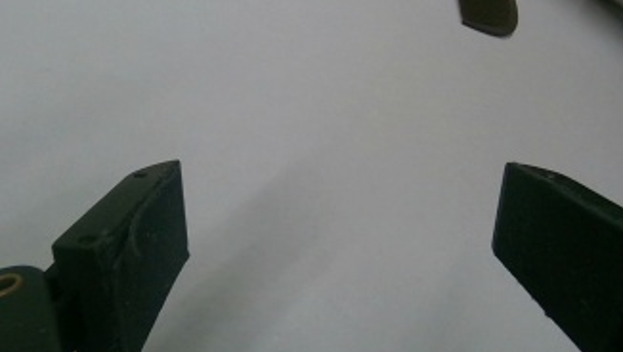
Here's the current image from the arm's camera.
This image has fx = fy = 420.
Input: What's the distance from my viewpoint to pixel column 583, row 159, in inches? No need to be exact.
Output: approx. 10in
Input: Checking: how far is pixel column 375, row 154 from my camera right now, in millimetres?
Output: approx. 204mm
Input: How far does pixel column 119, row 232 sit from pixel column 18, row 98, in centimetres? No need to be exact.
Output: approx. 13cm
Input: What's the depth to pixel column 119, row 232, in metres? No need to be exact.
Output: approx. 0.07m
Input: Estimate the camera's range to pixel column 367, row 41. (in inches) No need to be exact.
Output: approx. 10in
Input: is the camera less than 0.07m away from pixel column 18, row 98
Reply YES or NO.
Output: NO
